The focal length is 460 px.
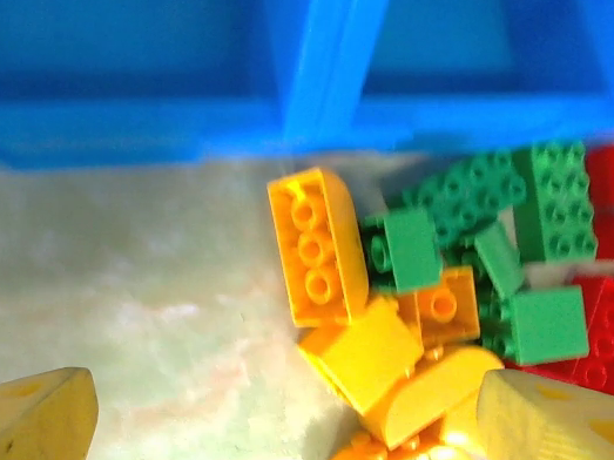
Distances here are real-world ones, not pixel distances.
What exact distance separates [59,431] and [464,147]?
20.8 centimetres

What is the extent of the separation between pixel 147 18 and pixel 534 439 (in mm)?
216

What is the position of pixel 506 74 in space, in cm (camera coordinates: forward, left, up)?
(26.2, -11.2, 8.8)

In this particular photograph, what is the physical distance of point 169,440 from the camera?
19.8 centimetres

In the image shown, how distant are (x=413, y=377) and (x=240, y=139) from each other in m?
0.123

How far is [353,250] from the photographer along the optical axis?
0.647 ft

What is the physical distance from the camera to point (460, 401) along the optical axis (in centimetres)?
20.3

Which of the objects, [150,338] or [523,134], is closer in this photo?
[150,338]

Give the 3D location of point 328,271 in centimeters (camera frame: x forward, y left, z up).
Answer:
(19.8, -0.9, -1.8)

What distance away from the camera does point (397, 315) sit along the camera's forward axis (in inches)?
8.39

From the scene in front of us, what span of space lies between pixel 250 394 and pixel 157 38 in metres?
0.170

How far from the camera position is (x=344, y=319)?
193mm

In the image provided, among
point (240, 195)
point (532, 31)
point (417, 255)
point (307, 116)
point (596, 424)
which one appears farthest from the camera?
point (532, 31)

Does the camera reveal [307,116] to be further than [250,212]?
No

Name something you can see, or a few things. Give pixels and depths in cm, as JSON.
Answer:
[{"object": "orange brick", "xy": [316, 249], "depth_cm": 20.3}]

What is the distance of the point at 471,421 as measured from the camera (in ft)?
0.671

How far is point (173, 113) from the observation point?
0.156m

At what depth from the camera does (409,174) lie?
9.55 inches
